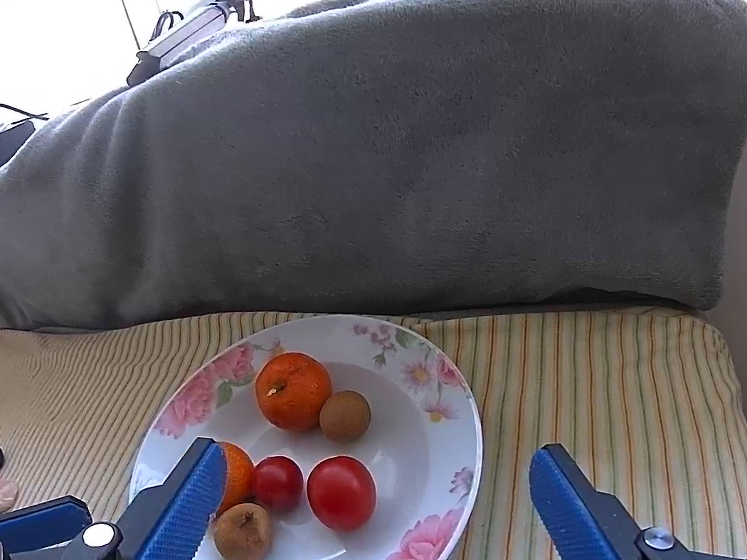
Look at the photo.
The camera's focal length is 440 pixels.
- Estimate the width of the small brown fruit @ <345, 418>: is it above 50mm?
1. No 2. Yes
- 1.
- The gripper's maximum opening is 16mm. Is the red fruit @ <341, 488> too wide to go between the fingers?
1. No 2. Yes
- 2.
